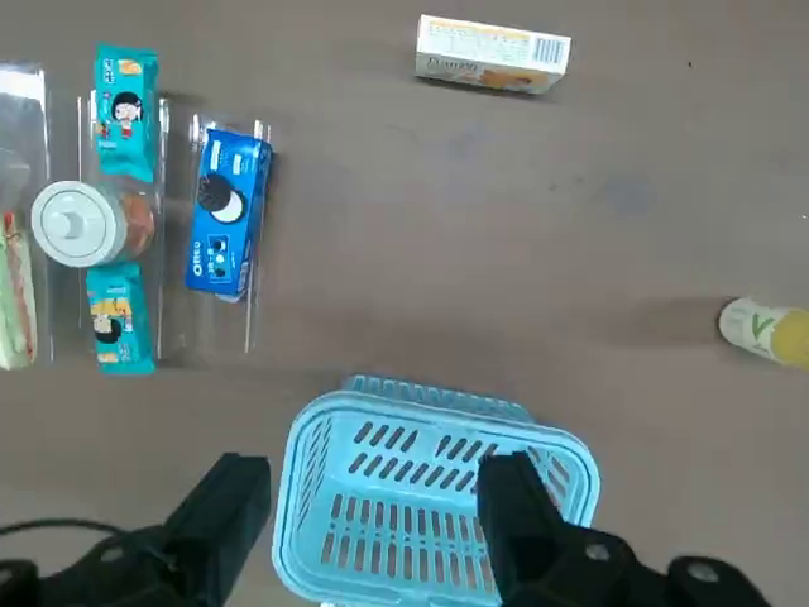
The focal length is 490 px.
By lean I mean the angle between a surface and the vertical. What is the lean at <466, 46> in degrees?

roughly 86°

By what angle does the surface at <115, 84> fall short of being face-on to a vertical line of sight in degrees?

roughly 4°

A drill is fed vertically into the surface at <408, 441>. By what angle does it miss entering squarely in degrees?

roughly 1°

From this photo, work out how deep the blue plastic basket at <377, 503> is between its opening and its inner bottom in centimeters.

roughly 17.3 cm

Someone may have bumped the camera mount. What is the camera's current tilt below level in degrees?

roughly 80°

